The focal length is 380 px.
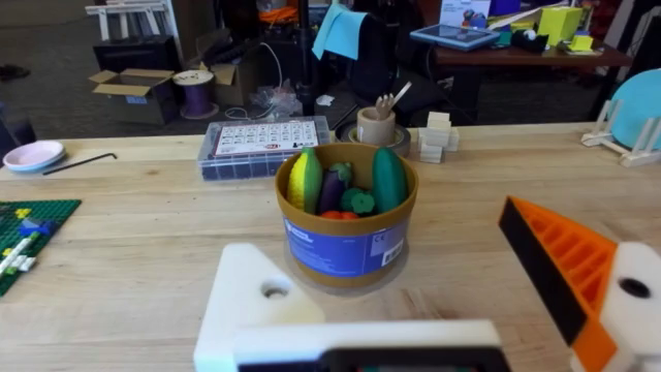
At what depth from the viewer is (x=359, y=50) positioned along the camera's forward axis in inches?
68.93

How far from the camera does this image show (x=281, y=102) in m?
2.476

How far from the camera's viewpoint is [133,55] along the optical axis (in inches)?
98.12

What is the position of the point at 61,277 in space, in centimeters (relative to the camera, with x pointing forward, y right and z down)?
(39.8, -28.2, 9.3)

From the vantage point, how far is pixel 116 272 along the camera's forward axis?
402mm

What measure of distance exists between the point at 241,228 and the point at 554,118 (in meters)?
2.598

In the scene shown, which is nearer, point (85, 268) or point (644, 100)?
point (85, 268)

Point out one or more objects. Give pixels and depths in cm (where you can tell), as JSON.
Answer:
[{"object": "bucket", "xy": [346, 243], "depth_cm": 32.3}, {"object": "bare white holder", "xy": [258, 300]}]

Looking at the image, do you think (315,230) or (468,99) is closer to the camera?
(315,230)

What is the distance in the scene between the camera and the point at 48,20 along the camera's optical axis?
4.091 meters

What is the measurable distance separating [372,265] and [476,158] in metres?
0.324

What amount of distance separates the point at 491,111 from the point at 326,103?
1199 millimetres

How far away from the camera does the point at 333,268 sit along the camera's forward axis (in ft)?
1.130

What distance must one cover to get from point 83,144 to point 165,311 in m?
0.441

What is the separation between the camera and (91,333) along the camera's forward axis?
13.42 inches

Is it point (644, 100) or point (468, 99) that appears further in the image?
point (468, 99)

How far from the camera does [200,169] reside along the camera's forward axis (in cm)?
53.4

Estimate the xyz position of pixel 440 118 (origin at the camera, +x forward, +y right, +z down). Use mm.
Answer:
(569, 171, -108)
